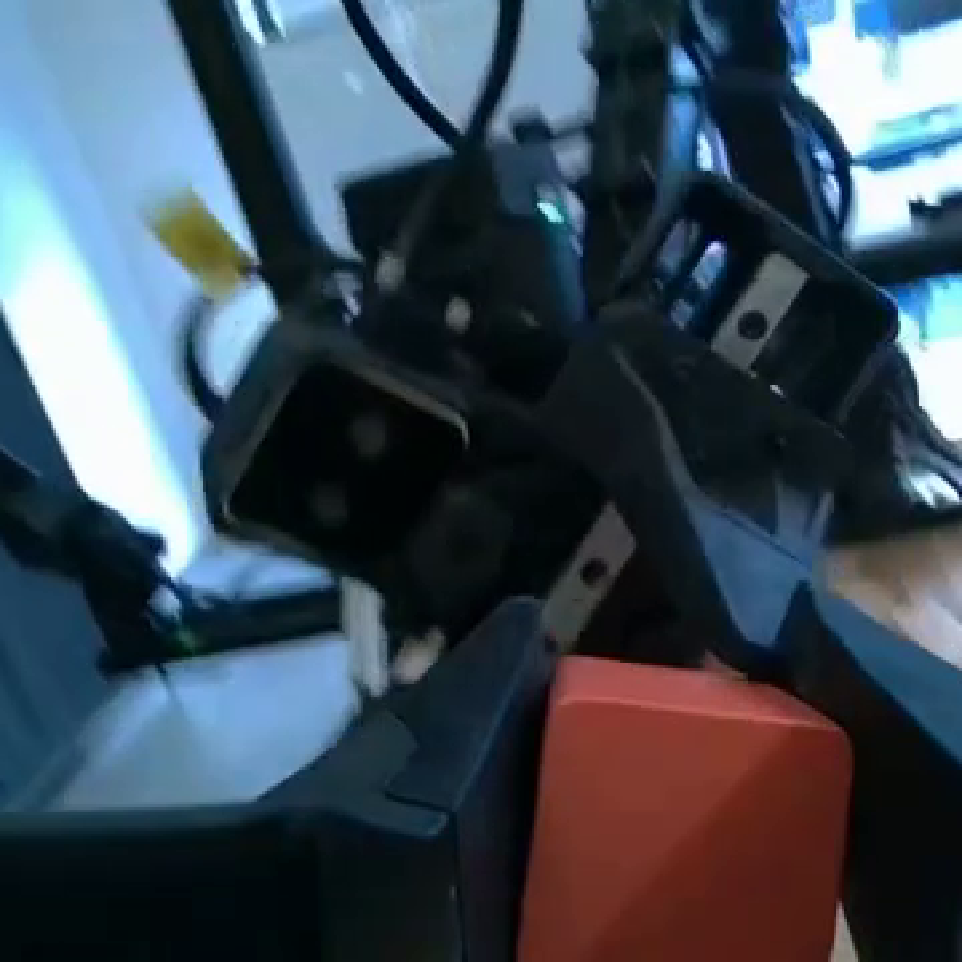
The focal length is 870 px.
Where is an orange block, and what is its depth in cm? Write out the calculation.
Position in the image: (693, 800)
Opposite edges: (538, 807), (843, 844)
Size in pixels = √((843 − 538)² + (844 − 807)²) = 307 px
Physical size ≈ 2.8 cm
Distance = focal length × physical size / size in pixels = 870 × 2.8 / 307 = 7.9 cm
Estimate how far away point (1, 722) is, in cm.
209.7
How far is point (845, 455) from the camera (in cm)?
16.5
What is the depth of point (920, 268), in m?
0.93
